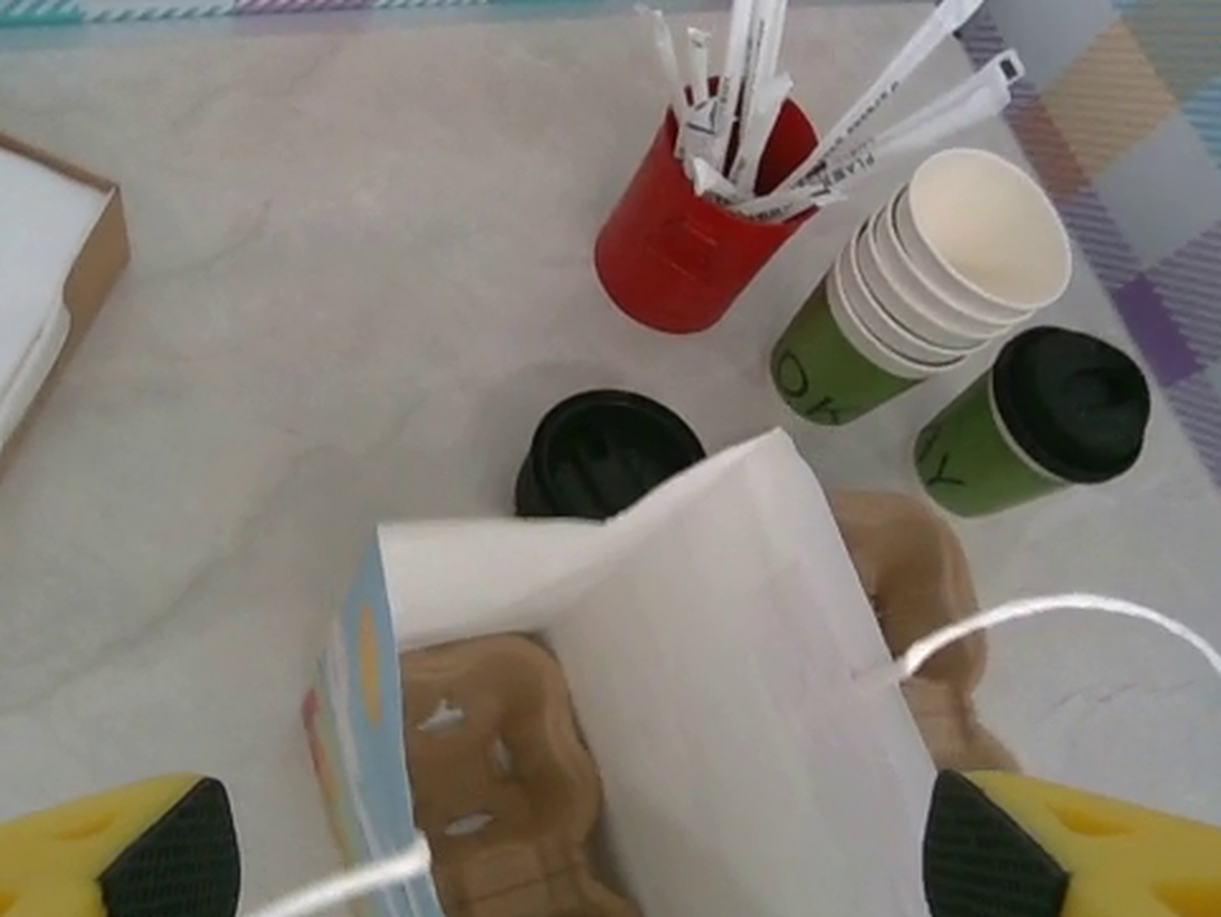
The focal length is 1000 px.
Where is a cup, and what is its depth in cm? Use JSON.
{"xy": [1057, 414], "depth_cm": 49.6}
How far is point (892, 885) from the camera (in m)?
0.259
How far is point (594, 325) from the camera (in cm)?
58.1
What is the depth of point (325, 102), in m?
0.586
